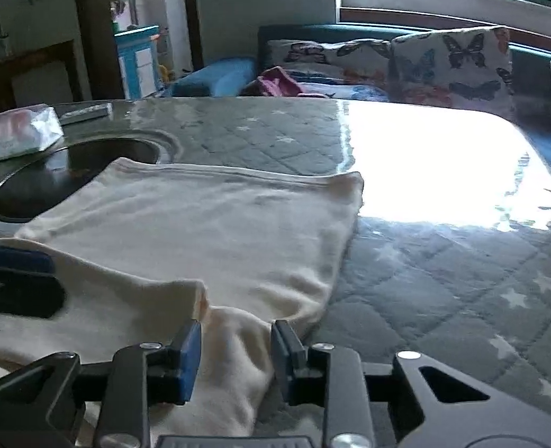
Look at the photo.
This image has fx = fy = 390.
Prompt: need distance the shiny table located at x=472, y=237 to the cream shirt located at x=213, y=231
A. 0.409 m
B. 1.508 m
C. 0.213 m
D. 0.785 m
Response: C

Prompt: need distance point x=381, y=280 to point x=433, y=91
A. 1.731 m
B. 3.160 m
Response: A

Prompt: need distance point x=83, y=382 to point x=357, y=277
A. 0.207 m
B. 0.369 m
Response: A

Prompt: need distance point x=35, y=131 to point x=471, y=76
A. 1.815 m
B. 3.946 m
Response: A

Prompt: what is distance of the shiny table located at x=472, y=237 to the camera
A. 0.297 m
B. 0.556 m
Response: A

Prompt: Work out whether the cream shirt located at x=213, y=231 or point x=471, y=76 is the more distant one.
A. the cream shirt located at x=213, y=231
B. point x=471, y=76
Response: B

